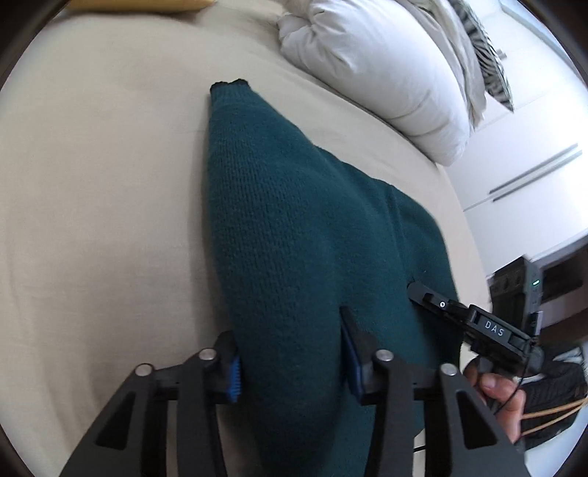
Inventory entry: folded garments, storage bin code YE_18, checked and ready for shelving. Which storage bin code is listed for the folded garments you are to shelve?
Bin code YE_18

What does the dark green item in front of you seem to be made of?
Soft knitted fabric

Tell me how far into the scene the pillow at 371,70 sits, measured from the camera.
23.3 cm

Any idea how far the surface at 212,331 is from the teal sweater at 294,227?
5.9 cm

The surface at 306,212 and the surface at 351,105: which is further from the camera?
the surface at 351,105

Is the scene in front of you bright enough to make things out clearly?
Yes, the scene is well lit and the main objects are easy to make out.

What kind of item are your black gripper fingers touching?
Garment

